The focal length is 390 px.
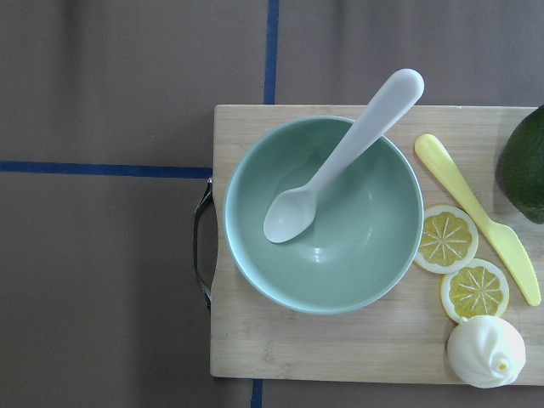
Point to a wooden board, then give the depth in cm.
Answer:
(341, 357), 34.1 cm

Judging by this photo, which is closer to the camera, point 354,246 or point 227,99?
point 354,246

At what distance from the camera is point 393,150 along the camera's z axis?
0.874 feet

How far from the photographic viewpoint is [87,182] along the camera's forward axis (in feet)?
1.19

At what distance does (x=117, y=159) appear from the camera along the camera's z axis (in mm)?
360

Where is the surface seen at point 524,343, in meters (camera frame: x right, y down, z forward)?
(0.217, 0.122, 0.337)

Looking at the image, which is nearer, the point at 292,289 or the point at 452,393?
the point at 292,289

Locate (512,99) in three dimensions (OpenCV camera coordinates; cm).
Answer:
(21.1, -9.1, 34.5)

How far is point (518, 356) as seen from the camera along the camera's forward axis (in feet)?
1.00

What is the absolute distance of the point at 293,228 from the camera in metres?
0.31

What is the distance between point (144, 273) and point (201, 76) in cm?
18.7

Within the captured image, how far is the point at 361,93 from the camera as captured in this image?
1.149ft

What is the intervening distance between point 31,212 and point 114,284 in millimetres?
103

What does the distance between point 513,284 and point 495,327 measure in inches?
1.88

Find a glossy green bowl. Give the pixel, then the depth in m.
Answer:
[323,255], 0.316 m

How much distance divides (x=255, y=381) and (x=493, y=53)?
362 mm

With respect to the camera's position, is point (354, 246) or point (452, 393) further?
point (452, 393)

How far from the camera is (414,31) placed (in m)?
0.35

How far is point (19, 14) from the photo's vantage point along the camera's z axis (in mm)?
361
